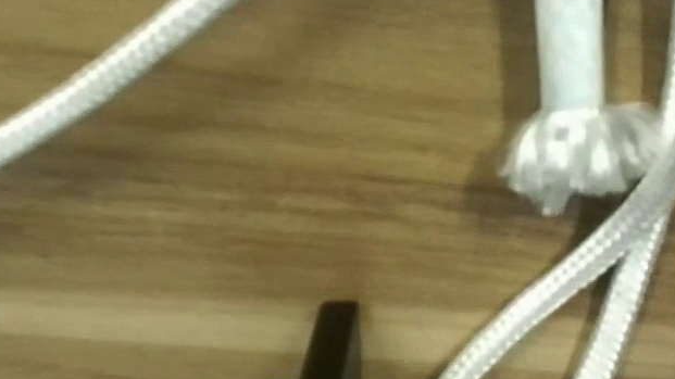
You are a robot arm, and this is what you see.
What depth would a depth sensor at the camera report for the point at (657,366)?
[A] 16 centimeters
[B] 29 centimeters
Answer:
[A] 16 centimeters
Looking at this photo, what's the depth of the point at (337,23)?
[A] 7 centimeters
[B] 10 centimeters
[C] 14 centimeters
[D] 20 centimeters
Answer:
[C] 14 centimeters
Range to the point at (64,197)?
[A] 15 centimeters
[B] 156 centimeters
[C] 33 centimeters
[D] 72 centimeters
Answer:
[A] 15 centimeters
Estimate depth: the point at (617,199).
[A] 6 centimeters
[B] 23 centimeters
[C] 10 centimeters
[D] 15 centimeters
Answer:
[D] 15 centimeters
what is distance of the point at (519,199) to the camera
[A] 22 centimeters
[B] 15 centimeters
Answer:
[B] 15 centimeters
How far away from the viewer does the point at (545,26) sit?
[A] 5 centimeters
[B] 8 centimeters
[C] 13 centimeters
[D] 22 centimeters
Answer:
[C] 13 centimeters
